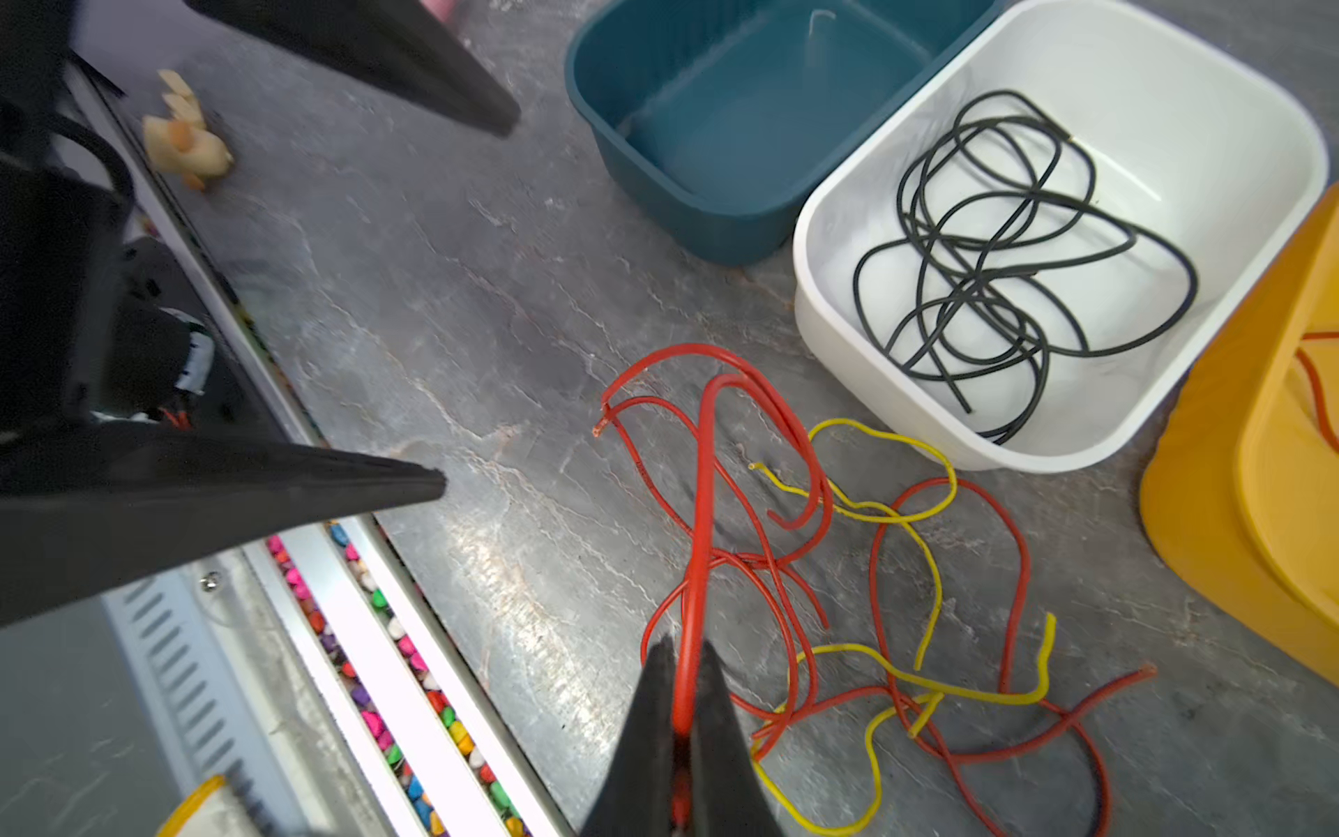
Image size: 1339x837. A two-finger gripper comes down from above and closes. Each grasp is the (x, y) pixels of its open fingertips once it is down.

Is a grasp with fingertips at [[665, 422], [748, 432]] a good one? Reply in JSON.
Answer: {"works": true}

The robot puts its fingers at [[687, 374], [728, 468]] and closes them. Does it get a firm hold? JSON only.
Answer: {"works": false, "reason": "finger_hits_object"}

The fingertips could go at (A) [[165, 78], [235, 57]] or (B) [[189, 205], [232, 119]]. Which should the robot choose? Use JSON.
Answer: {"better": "B", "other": "misses"}

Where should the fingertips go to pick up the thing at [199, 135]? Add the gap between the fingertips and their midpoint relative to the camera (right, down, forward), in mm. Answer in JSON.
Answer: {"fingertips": [[154, 175], [256, 143]], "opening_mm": 74, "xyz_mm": [-338, -163, 335]}

